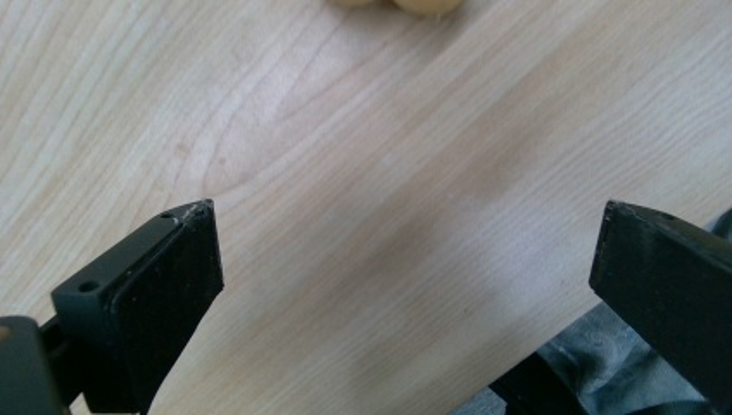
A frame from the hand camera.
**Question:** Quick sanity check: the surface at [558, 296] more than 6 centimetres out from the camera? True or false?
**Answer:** true

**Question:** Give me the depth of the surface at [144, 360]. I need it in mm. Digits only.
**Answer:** 63

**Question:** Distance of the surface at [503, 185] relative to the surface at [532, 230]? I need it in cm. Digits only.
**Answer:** 2.0

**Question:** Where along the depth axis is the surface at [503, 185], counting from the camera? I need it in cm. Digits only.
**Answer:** 12.9

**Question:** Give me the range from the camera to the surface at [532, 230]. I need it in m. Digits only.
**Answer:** 0.132

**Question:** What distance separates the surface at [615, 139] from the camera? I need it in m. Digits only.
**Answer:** 0.123

